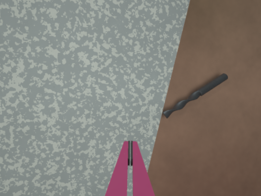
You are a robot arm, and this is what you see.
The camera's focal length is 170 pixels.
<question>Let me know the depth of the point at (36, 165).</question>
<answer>about 0.217 m</answer>
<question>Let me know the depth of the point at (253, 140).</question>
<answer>about 0.289 m</answer>
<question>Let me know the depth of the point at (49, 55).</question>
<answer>about 0.212 m</answer>
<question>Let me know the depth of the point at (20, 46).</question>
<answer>about 0.204 m</answer>
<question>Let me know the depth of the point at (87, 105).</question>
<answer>about 0.226 m</answer>
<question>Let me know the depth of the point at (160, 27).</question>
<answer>about 0.240 m</answer>
